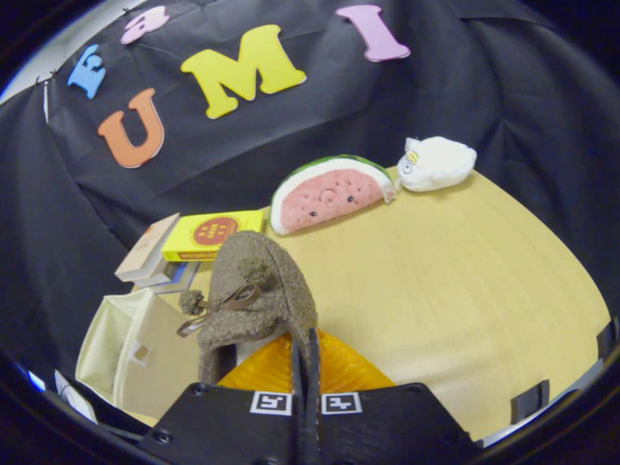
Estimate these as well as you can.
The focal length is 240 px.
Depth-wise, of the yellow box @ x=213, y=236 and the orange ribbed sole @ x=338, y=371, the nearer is the orange ribbed sole.
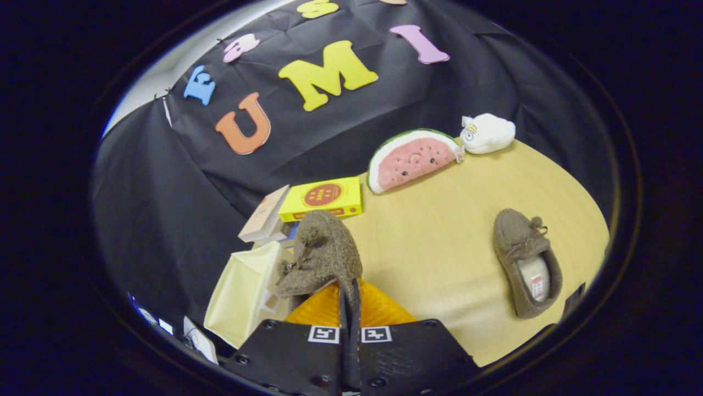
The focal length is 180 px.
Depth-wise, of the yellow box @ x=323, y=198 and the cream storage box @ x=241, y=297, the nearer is the cream storage box.
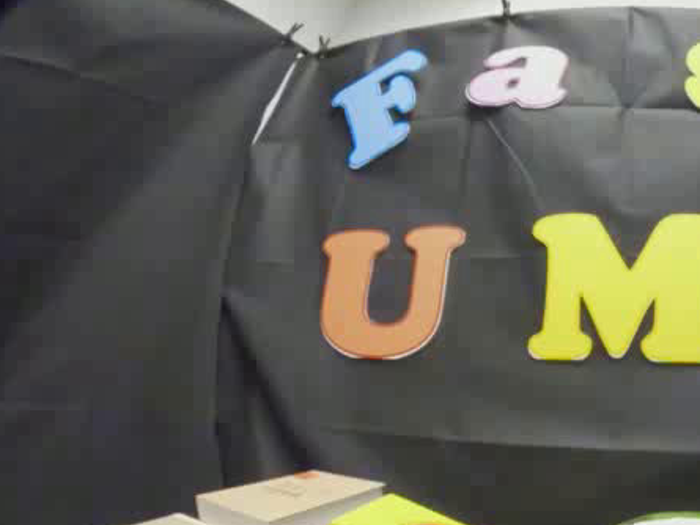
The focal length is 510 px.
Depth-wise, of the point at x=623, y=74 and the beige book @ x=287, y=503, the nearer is the beige book @ x=287, y=503.
